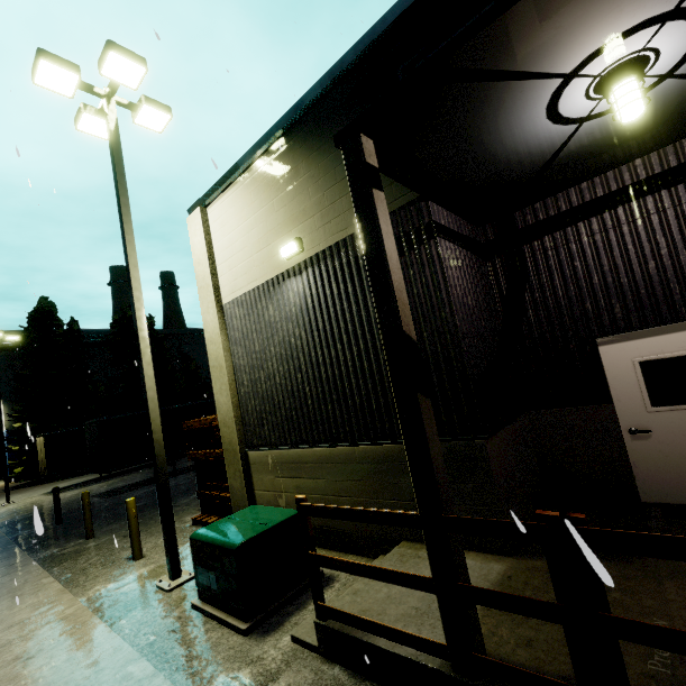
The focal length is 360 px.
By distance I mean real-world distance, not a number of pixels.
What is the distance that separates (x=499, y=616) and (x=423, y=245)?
4.46 metres

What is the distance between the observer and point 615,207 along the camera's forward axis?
5.39m

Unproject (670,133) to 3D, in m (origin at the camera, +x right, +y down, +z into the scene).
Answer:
(4.18, -2.68, 4.68)

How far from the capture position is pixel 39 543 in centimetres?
1084

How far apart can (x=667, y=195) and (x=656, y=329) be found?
6.03 ft

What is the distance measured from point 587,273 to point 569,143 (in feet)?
6.84

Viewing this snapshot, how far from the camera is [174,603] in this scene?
5.78m

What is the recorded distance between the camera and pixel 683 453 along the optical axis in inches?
200

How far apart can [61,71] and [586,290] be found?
10210 mm

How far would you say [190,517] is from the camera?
1056 centimetres

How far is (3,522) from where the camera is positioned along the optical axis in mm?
15428

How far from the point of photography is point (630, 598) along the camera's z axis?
11.5ft

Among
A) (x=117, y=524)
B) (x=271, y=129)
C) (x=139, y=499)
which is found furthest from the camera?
(x=139, y=499)

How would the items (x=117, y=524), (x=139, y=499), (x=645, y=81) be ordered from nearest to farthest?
(x=645, y=81)
(x=117, y=524)
(x=139, y=499)

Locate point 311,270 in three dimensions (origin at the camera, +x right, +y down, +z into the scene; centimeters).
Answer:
(-59, -135, 666)

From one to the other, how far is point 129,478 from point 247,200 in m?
20.1

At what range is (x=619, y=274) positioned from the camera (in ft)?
17.7

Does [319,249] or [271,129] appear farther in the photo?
[271,129]

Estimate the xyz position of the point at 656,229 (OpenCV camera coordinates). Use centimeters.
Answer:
(437, -159, 511)

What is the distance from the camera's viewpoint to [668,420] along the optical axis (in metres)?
5.17

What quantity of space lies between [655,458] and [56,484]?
33003mm

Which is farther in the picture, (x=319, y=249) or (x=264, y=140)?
(x=264, y=140)

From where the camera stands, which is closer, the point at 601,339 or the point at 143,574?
the point at 601,339
